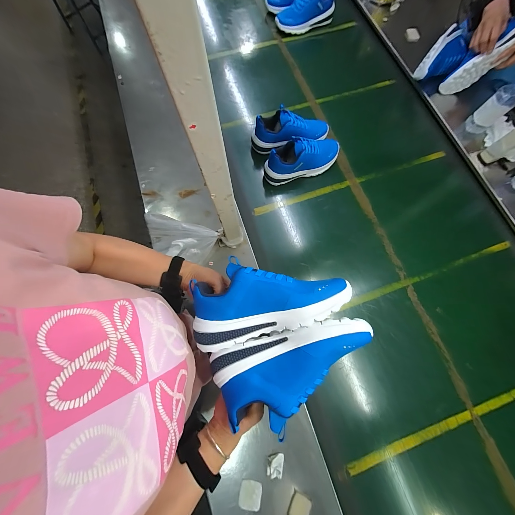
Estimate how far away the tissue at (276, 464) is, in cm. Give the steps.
Edges: (276, 453), (274, 479)
Real span across the view ≈ 5.9 cm
Apparent span = sqrt((276 - 274)^2 + (479 - 453)^2) = 26 px
Focal length ≈ 220 px
Distance = focal length * real span / apparent span = 220 * 5.9 / 26 = 49.9 cm
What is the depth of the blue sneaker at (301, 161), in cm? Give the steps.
Edges: (263, 167), (339, 147)
Real span across the view ≈ 24.8 cm
Apparent span = sqrt((339 - 263)^2 + (167 - 147)^2) = 79 px
Distance = focal length * real span / apparent span = 220 * 24.8 / 79 = 69.1 cm
